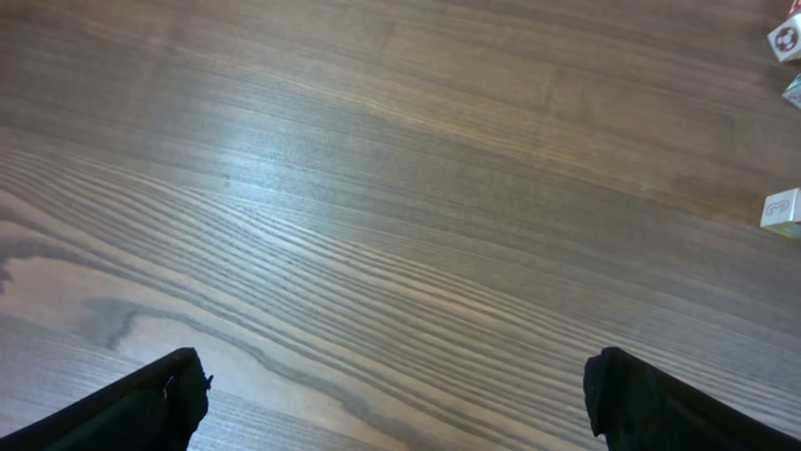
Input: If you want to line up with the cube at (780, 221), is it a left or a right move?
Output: right
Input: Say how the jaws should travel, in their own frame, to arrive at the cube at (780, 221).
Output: Right by 0.324 metres, down by 0.075 metres and forward by 0.241 metres.
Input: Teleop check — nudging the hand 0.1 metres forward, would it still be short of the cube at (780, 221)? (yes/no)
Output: Yes.
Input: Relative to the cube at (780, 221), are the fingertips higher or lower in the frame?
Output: Lower.
